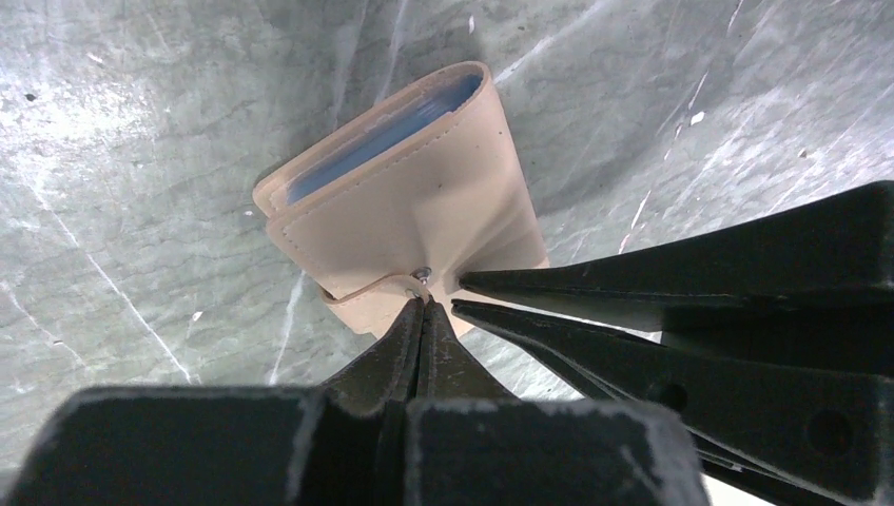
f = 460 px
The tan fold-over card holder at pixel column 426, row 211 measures 7.4 centimetres across.
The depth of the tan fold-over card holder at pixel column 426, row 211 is 13.8 centimetres.
